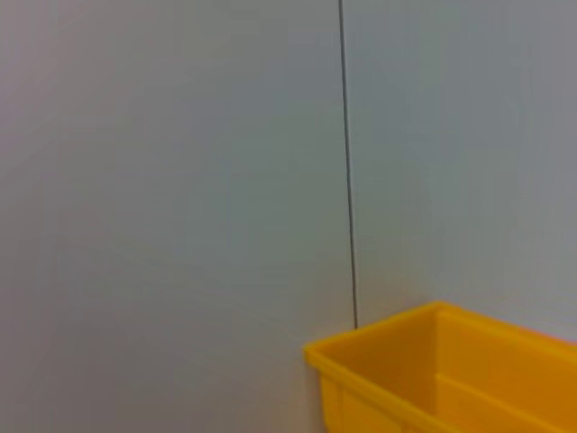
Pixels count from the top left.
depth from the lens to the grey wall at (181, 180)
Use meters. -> It's 0.334 m away.
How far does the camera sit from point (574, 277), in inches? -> 23.9 in.
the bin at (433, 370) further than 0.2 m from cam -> yes
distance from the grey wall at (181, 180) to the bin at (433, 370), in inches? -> approx 10.5 in
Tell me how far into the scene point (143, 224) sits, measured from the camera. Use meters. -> That's 0.324 m.
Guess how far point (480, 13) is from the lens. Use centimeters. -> That's 47.6 cm.
